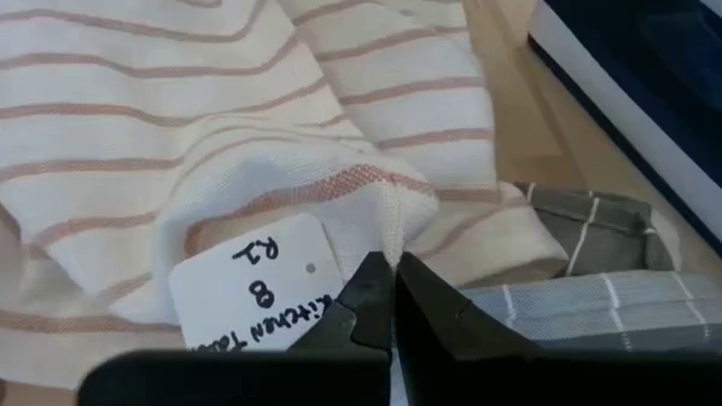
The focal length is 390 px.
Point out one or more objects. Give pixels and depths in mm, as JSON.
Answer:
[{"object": "white paper tag", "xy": [255, 285], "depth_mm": 126}]

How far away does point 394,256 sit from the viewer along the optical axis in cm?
9.9

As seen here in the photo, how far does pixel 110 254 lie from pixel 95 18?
0.430ft

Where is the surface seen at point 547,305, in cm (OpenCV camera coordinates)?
(6.0, 3.3, 12.6)

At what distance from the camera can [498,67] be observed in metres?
0.283

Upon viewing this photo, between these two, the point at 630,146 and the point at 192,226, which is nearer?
the point at 192,226

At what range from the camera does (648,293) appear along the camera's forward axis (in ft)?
0.417

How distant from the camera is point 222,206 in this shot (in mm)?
144

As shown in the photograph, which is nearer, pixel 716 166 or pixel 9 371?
pixel 9 371

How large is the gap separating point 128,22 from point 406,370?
0.730ft

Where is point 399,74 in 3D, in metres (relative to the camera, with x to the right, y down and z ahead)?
(0.020, -0.068, 0.207)

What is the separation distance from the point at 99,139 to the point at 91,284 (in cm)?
6.6

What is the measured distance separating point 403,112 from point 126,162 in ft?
0.427

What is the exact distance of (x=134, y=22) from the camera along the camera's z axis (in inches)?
8.15

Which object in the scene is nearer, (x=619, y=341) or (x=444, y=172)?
(x=619, y=341)

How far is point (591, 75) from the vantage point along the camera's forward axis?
0.261 metres

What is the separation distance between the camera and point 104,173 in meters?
0.166

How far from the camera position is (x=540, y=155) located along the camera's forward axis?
250 millimetres
